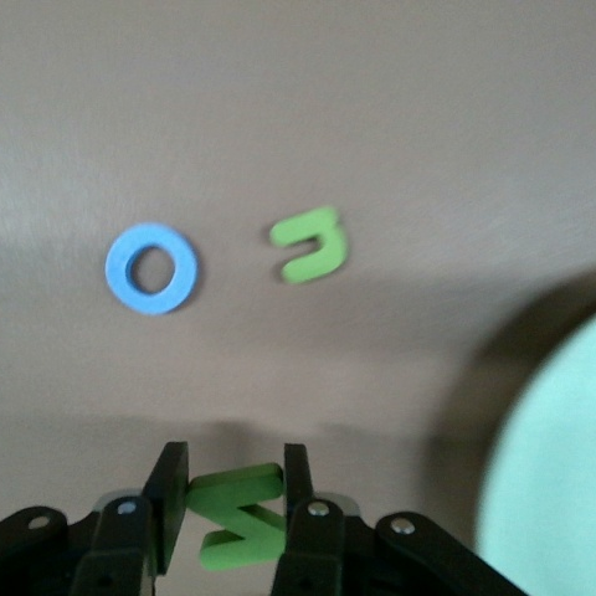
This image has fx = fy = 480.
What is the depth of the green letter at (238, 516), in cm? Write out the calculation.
True size ~ 3.2 cm
Edges: (230, 471), (248, 564)
Apparent size = sqrt((248 - 230)**2 + (564 - 471)**2) = 95 px
Depth = focal length * true size / apparent size = 480 * 3.2 / 95 = 16.2 cm
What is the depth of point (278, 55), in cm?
17.3
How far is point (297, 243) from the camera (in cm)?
17.9
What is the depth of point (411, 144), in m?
0.176
